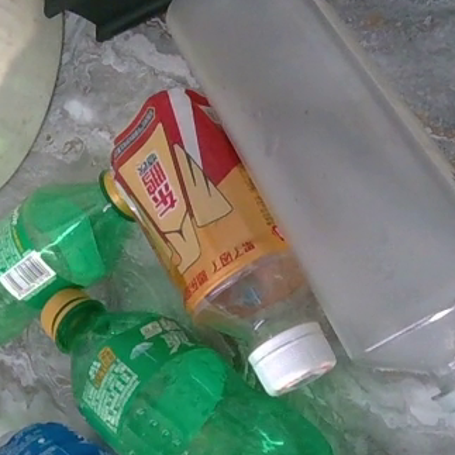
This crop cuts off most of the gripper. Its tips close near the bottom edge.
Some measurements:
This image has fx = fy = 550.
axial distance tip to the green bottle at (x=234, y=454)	7.9 centimetres
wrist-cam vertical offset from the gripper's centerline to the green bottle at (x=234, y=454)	down: 8.3 centimetres
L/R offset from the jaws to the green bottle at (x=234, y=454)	right: 1.4 centimetres
